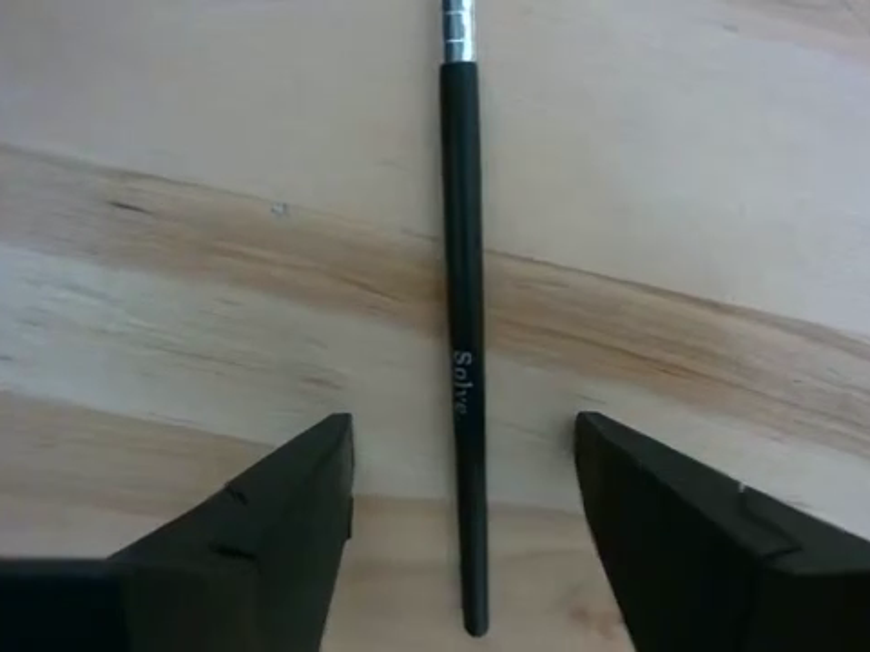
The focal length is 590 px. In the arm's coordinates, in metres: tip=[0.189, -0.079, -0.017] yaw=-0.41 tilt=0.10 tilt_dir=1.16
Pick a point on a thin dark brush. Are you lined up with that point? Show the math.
Thin dark brush: pixel (461, 326)
Going straight down, the gripper lands at: (469, 432)
Offset right in the picture: about -0.001 m
Offset up in the picture: about 0.020 m
Picture right, in the arm's axes = (cos(yaw), sin(yaw)) = (cos(-0.41), sin(-0.41)) = (0.917, -0.399)
Picture up, in the arm's axes = (-sin(yaw), cos(yaw)) = (0.399, 0.917)
Move = offset right * picture right + offset up * picture up = -0.001 * (0.917, -0.399) + 0.020 * (0.399, 0.917) = (0.007, 0.019) m
Goal = tip + move = (0.189, -0.079) + (0.007, 0.019) = (0.196, -0.060) m
Distance to move = sqrt(0.007^2 + 0.019^2) = 0.02025 m
Lined up (within 0.02 m)? 0.02025 >= 0.02, so no
